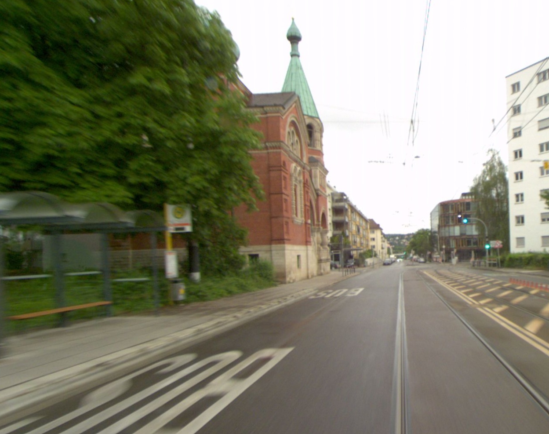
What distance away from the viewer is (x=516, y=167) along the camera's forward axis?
44.7m

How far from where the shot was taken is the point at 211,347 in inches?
350

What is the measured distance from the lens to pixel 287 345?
8056mm

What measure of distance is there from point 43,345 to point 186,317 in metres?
3.67

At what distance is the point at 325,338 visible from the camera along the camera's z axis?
8.32 m

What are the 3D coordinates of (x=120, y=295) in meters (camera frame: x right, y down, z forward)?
(-4.29, 2.40, 13.59)

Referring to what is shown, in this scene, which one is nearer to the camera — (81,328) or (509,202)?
(81,328)

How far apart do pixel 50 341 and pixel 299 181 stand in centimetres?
2265

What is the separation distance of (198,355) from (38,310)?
518cm

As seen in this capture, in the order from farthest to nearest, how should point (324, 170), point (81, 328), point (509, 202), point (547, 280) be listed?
1. point (509, 202)
2. point (324, 170)
3. point (547, 280)
4. point (81, 328)

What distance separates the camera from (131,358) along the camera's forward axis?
771 cm

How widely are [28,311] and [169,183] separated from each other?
565 cm

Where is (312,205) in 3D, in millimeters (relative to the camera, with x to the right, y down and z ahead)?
(3702, -1037, 36498)

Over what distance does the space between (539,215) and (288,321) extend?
42.8 metres

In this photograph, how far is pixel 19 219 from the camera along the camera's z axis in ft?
30.6

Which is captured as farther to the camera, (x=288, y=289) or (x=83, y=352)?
(x=288, y=289)

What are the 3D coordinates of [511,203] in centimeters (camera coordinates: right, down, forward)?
(2977, -210, 4520)

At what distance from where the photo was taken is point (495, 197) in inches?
1940

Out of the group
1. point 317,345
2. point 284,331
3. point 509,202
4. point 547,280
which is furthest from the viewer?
point 509,202

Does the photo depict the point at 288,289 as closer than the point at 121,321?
No

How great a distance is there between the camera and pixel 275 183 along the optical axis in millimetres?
26761

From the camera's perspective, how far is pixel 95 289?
14548 millimetres

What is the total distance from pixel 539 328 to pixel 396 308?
16.2 ft
